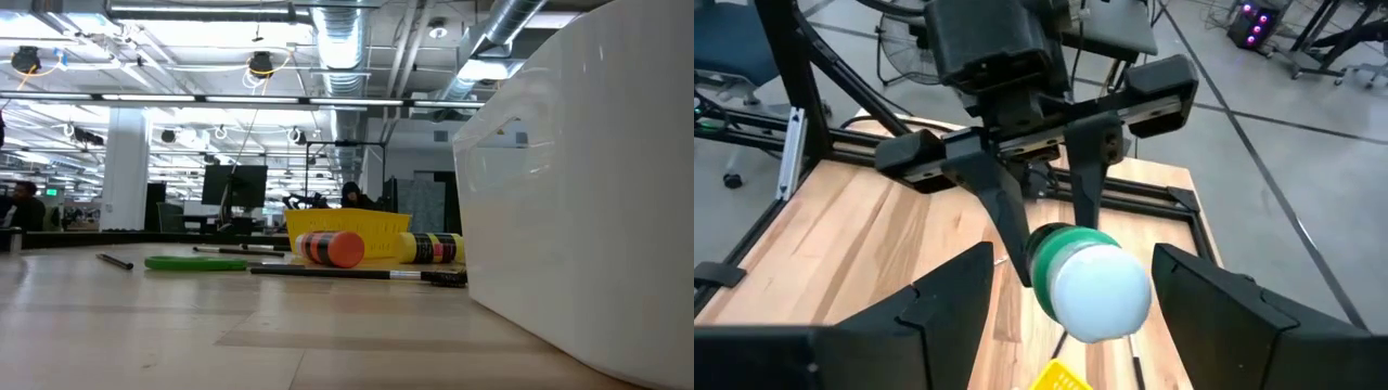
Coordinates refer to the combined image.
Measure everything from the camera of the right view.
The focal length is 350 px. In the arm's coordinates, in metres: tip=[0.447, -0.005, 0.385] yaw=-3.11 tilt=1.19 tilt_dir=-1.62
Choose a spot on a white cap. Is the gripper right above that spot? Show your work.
White cap: pixel (1101, 286)
Where the gripper would land: (1074, 256)
Offset right in the picture: about 0.005 m
Offset up in the picture: about -0.014 m
Picture right, in the arm's axes = (cos(yaw), sin(yaw)) = (cos(-3.11), sin(-3.11)) = (-1.000, -0.032)
Picture up, in the arm's axes = (-sin(yaw), cos(yaw)) = (0.032, -1.000)
Move = offset right * picture right + offset up * picture up = 0.005 * (-1.000, -0.032) + (-0.014) * (0.032, -1.000) = (-0.005, 0.014) m
New position = tip + move = (0.447, -0.005) + (-0.005, 0.014) = (0.442, 0.009) m
Distance to move = sqrt((-0.005)^2 + 0.014^2) = 0.015 m
Lined up (within 0.02 m)? 0.015 < 0.02, so yes
